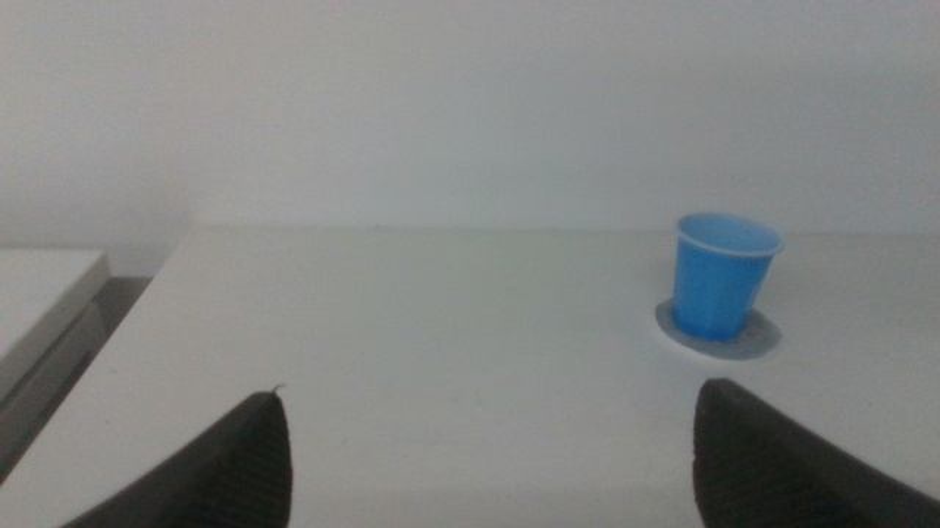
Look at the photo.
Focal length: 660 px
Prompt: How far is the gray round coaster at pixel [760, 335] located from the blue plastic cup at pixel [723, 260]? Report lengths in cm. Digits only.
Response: 8.7

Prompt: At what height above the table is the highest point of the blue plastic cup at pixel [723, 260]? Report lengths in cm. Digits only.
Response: 8.0

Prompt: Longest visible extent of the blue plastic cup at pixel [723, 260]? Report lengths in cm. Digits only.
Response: 9.0

